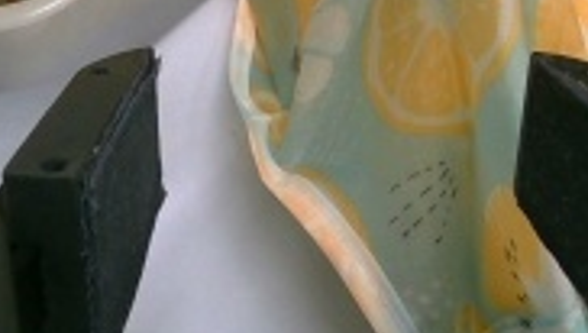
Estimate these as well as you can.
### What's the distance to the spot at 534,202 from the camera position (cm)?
Close to 9.9 centimeters.

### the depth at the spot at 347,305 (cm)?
Somewhere near 17.6 centimeters.

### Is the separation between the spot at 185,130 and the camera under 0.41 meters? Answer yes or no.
Yes.

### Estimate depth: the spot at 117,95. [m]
Maybe 0.088 meters.

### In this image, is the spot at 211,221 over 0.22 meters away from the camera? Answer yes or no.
No.

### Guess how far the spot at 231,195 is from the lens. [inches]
About 6.9 inches from the camera.

